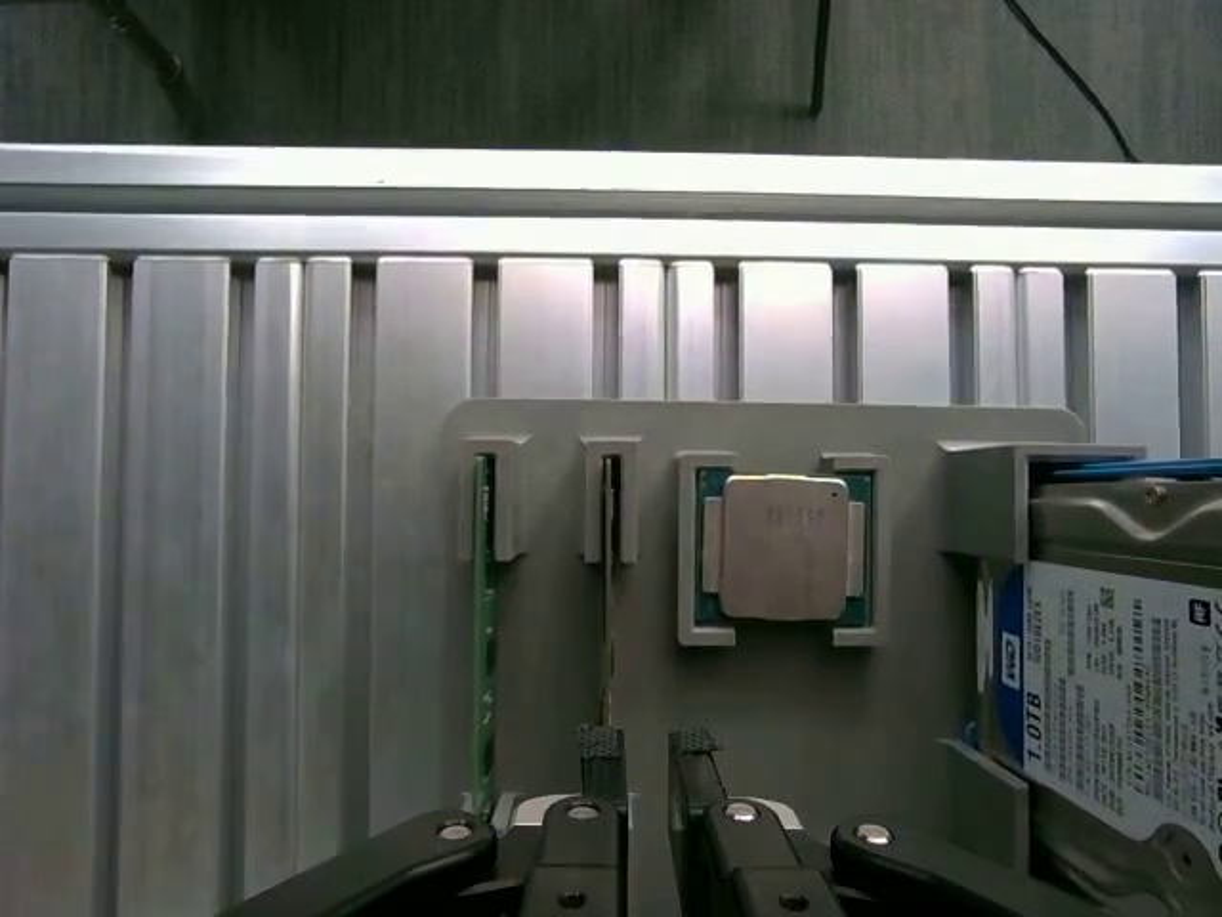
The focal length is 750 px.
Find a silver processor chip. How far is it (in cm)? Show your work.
Location: (783, 564)
Endpoints: (781, 620), (786, 477)
Apparent size = √((786 − 781)² + (620 − 477)²) = 143 px
Actual size ≈ 4.3 cm
Depth = focal length × actual size ÷ apparent size = 750 × 4.3 ÷ 143 = 22.6 cm
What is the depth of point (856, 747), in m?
0.238
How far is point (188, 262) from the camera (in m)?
0.244
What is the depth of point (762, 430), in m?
0.241
